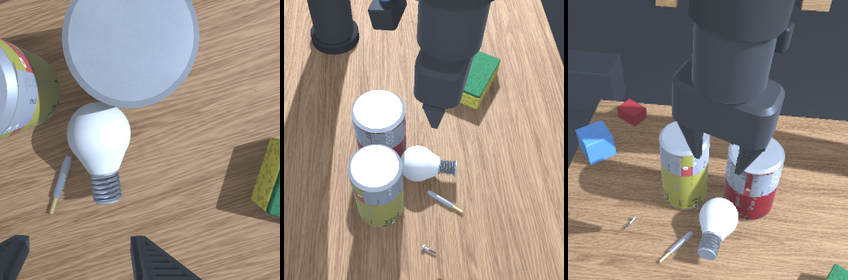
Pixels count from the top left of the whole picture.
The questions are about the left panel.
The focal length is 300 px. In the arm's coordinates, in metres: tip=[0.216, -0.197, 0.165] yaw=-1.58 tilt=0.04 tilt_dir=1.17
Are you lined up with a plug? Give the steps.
Plug: at (60, 182)
Where the gripper would land: (99, 168)
Error right in the image ≈ -0.038 m
Error up in the image ≈ -0.022 m
Image right, in the arm's axes = (cos(yaw), sin(yaw)) = (cos(-1.58), sin(-1.58)) = (-0.009, -1.000)
Image up, in the arm's axes = (-sin(yaw), cos(yaw)) = (1.000, -0.009)
Move = error right × image right + error up × image up = -0.038 × (-0.009, -1.000) + (-0.022) × (1.000, -0.009) = (-0.022, 0.038) m
Goal = tip + move = (0.216, -0.197) + (-0.022, 0.038) = (0.194, -0.159) m
Length of the move = √((-0.022)² + 0.038²) = 0.044 m
Lined up (within 0.02 m)? 0.044 ≥ 0.02, so no
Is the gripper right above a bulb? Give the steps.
Bulb: at (100, 147)
Where the gripper would land: (99, 168)
Error right in the image ≈ 0.001 m
Error up in the image ≈ 0.019 m
Image right, in the arm's axes = (cos(yaw), sin(yaw)) = (cos(-1.58), sin(-1.58)) = (-0.009, -1.000)
Image up, in the arm's axes = (-sin(yaw), cos(yaw)) = (1.000, -0.009)
Move = error right × image right + error up × image up = 0.001 × (-0.009, -1.000) + 0.019 × (1.000, -0.009) = (0.019, -0.001) m
Goal = tip + move = (0.216, -0.197) + (0.019, -0.001) = (0.235, -0.198) m
Length of the move = √(0.019² + (-0.001)²) = 0.019 m
Lined up (within 0.02 m)? 0.019 < 0.02, so yes
